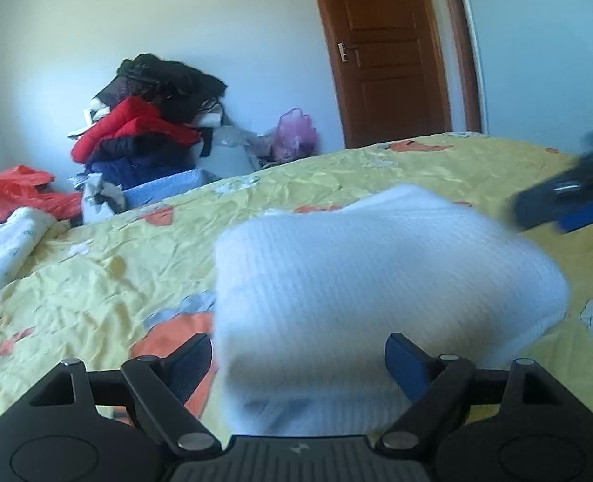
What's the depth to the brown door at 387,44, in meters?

The camera is 2.23 m from the brown door at 387,44.

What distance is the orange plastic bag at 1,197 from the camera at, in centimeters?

76 cm from the camera.

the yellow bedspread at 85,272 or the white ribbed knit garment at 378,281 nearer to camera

Looks like the white ribbed knit garment.

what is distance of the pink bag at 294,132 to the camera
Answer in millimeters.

I'd say 2112 mm.

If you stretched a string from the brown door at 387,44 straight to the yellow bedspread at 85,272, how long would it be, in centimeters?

About 253 cm apart.

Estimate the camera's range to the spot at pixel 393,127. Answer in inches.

I'd say 97 in.

